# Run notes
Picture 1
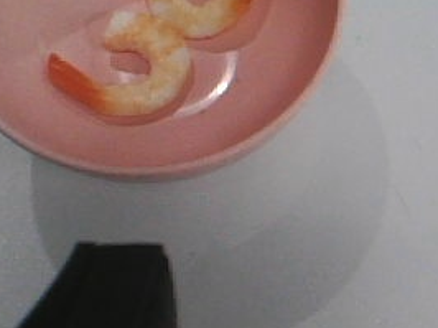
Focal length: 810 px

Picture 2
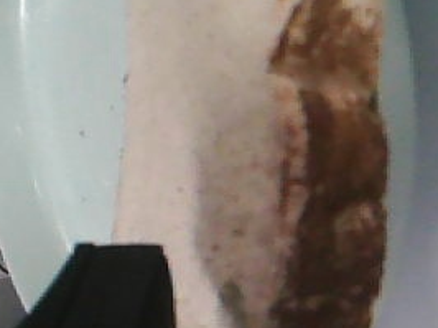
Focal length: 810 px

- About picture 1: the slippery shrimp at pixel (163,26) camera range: 32.1 cm
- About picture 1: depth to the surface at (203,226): 31.3 cm
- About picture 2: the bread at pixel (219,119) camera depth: 13.3 cm
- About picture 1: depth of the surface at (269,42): 31.4 cm
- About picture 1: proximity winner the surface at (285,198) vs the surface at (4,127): the surface at (4,127)
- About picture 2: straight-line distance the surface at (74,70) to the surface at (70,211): 4.7 cm
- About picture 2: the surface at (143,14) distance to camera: 16.9 cm
